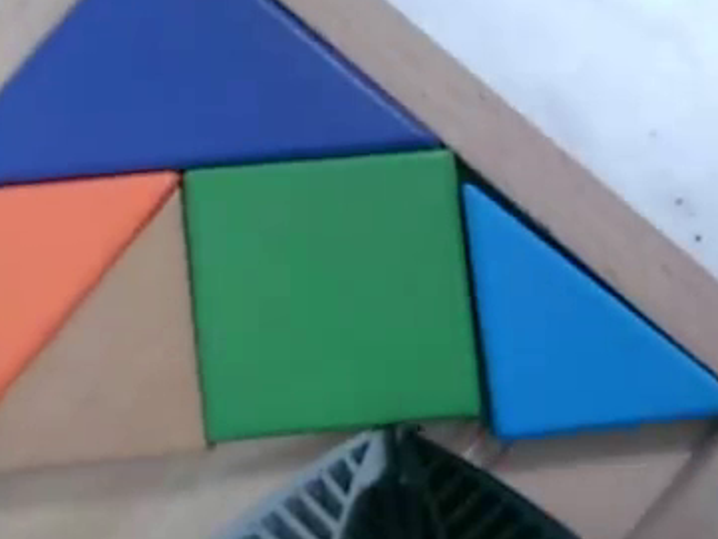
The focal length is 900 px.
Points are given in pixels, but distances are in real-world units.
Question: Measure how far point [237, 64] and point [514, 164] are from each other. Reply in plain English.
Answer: It's about 1.5 inches.

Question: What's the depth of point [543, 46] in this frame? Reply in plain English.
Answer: I'd estimate 5.0 inches.

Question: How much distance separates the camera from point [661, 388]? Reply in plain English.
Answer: 4.4 inches or so.

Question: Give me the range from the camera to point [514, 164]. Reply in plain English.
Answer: Depth: 4.6 inches.

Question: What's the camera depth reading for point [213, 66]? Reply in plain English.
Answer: About 4.7 inches from the camera.

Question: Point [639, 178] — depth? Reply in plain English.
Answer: Close to 5.0 inches.

